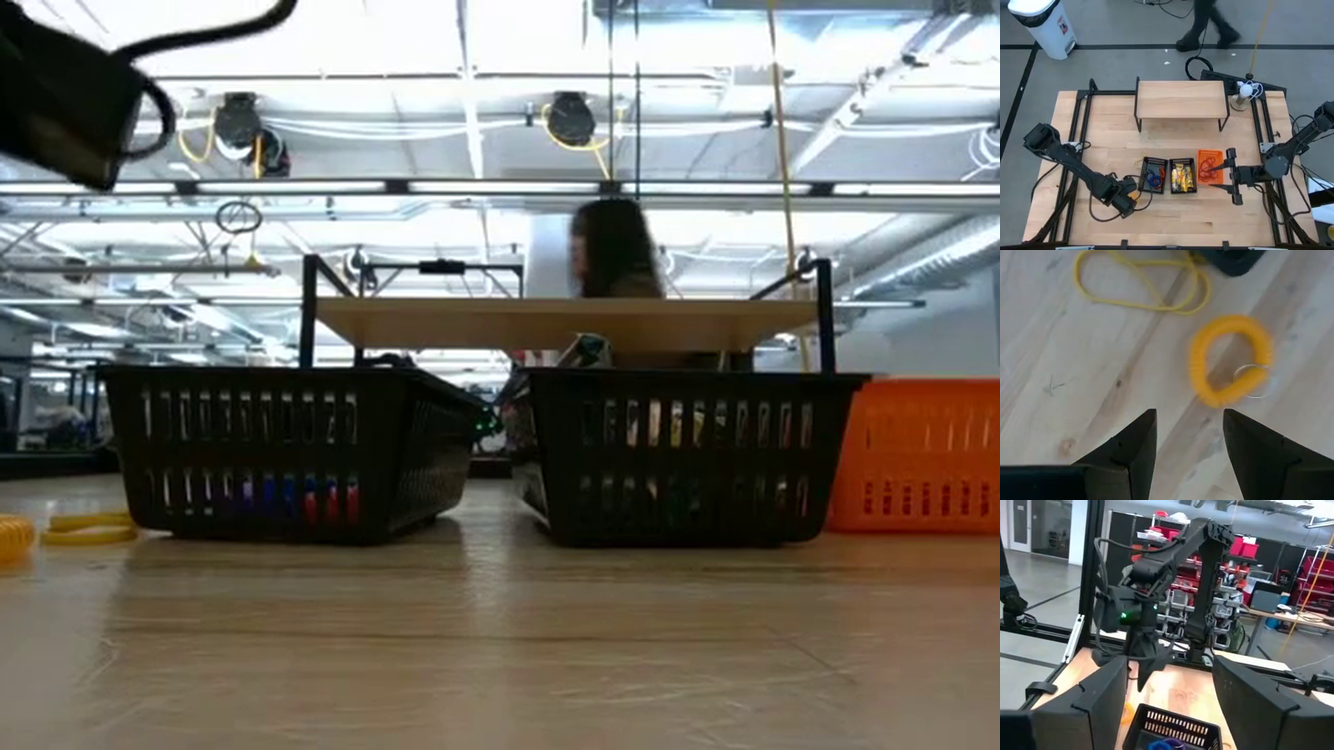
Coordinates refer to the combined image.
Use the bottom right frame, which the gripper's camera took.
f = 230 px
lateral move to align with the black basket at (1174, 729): Right by 41 mm.
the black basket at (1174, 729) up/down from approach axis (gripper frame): Down by 282 mm.
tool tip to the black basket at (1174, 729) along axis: 238 mm.
